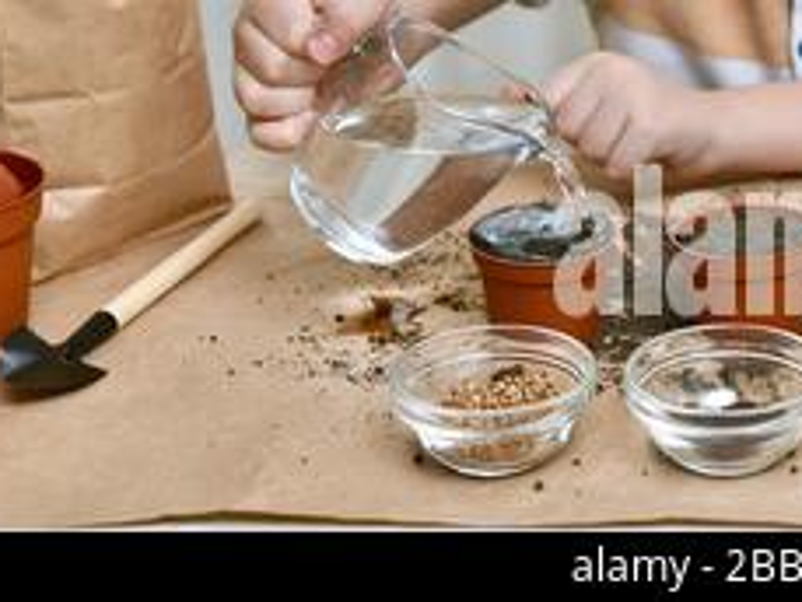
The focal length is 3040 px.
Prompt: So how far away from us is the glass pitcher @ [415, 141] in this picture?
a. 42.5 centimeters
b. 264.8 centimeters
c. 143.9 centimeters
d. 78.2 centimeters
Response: c

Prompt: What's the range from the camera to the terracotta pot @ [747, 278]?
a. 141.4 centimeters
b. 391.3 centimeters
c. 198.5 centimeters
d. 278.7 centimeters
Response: a

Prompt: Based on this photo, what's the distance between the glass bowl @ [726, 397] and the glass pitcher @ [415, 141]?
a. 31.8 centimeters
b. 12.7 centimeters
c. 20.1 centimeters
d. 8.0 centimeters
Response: c

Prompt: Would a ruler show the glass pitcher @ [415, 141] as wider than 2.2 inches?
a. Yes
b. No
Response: a

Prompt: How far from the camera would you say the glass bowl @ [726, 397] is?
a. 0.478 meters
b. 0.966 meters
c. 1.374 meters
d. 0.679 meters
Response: c

